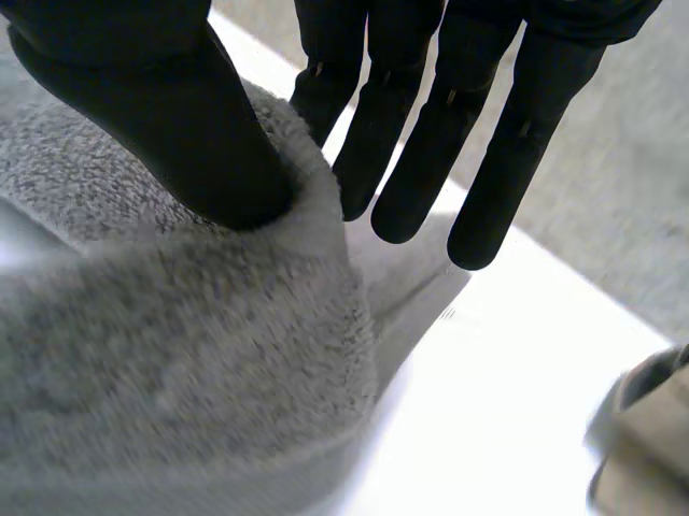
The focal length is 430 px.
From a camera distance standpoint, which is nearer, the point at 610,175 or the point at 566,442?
the point at 566,442

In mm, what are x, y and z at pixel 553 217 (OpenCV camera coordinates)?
(276, -48, 546)

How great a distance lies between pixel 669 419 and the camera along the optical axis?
22.2cm

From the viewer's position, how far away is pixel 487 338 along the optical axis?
342 millimetres

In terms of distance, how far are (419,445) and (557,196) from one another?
0.42 m

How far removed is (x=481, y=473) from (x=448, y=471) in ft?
0.07

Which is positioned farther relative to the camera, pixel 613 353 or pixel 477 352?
pixel 613 353

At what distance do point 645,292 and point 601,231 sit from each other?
0.297ft

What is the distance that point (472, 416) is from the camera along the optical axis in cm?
26.4

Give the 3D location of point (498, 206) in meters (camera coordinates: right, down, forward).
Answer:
(0.048, -0.014, 0.128)

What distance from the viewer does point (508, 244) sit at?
1.861 ft

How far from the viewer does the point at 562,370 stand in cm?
35.4

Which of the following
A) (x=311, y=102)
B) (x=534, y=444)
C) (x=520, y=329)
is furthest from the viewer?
(x=520, y=329)

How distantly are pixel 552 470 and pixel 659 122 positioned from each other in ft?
1.35

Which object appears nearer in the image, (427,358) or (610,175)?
(427,358)

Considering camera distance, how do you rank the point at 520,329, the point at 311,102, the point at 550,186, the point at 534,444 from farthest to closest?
the point at 550,186, the point at 520,329, the point at 534,444, the point at 311,102

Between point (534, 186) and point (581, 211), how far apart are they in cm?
6.4

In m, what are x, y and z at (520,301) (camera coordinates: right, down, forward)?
(0.183, 0.048, 0.429)

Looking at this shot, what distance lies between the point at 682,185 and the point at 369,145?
0.49 m

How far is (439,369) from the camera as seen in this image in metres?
0.28

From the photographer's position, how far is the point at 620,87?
1.552 feet

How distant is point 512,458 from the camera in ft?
0.82

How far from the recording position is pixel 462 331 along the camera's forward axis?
0.33m
